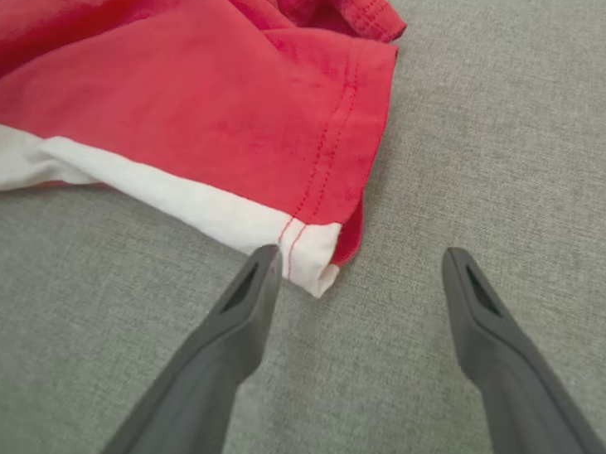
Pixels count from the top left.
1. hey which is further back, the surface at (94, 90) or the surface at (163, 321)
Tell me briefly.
The surface at (94, 90) is the more distant one.
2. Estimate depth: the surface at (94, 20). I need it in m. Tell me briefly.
Roughly 0.191 meters.
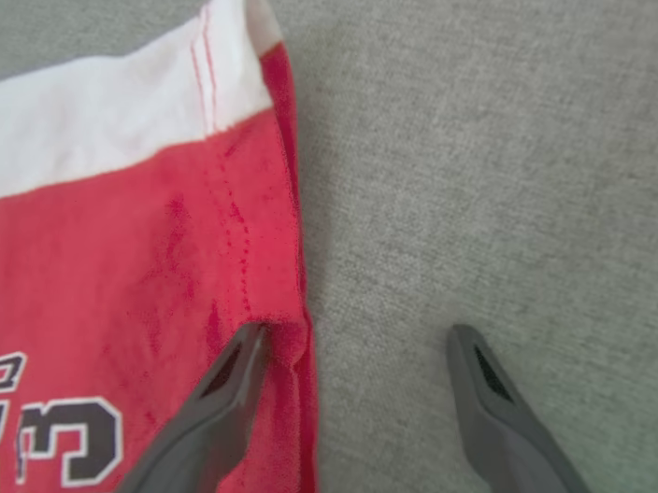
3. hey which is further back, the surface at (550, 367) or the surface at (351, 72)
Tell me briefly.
The surface at (351, 72) is the more distant one.
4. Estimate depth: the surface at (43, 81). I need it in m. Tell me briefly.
Roughly 0.157 meters.
